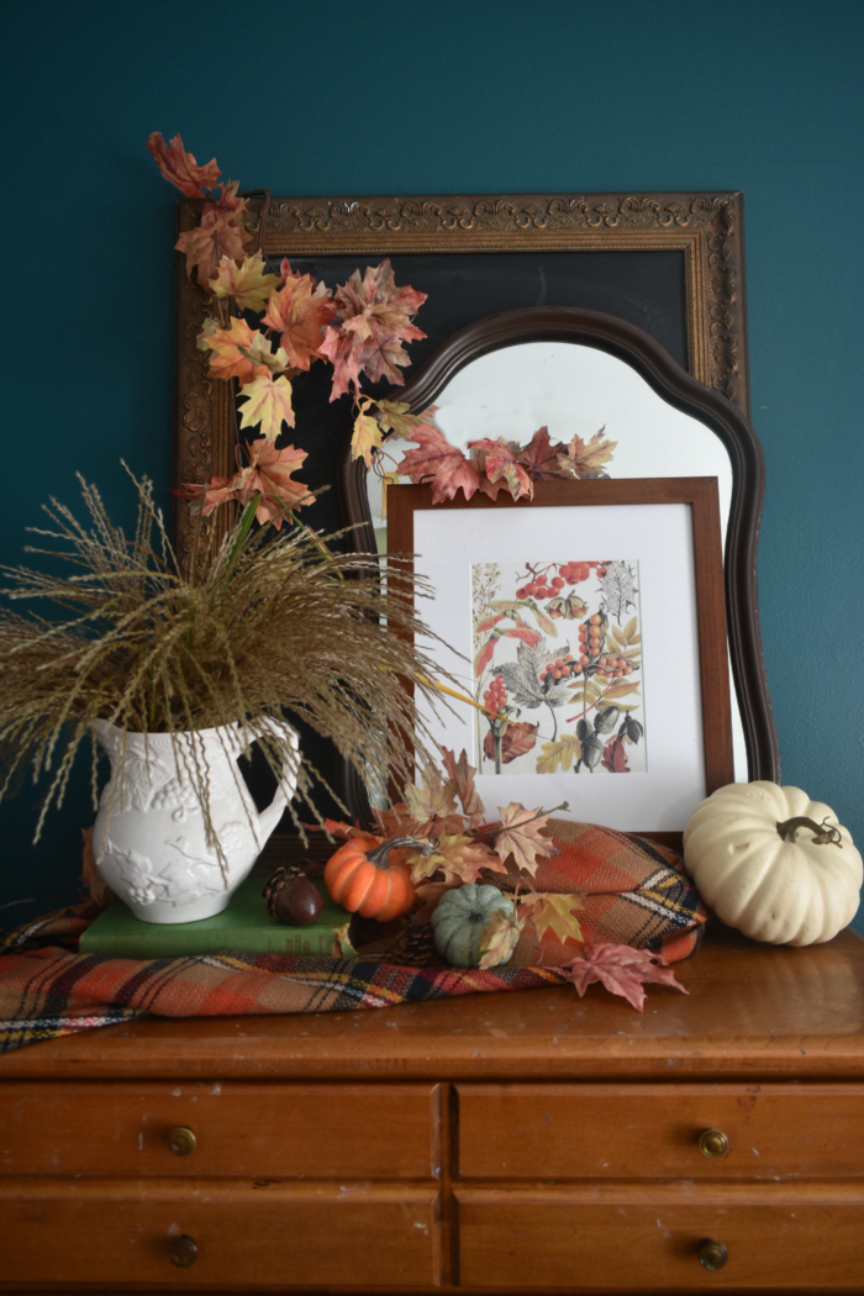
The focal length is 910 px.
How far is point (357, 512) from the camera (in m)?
1.033
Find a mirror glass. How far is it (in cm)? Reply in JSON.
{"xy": [573, 412], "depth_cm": 103.3}
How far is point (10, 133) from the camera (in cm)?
109.2
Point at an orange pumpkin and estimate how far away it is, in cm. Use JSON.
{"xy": [370, 878], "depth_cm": 84.0}
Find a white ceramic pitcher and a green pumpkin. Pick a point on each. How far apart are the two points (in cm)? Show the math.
White ceramic pitcher: at (174, 820), depth ≈ 77.6 cm
Green pumpkin: at (467, 922), depth ≈ 78.9 cm
Difference across the image ≈ 26.6 cm
Depth difference = 78.9 − 77.6 = 1.3 cm
Total distance = √(difference across the image² + depth difference²) = √(26.6² + 1.3²) = 26.6 cm
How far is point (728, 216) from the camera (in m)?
1.047
